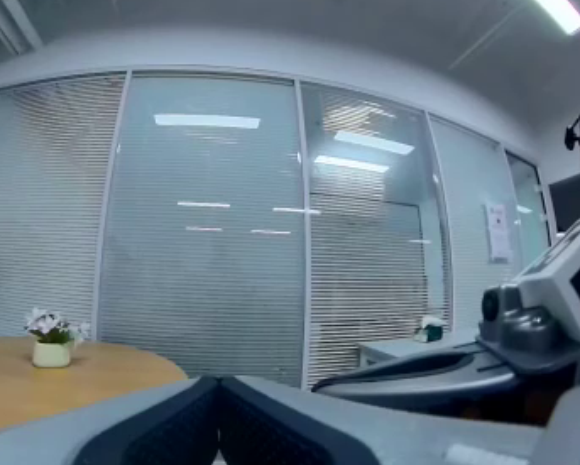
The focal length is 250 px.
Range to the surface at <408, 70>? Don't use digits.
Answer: two hundred eleven centimetres
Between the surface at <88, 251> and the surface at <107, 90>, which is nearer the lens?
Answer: the surface at <88, 251>
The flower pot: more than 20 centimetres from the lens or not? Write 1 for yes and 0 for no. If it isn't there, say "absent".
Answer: 1
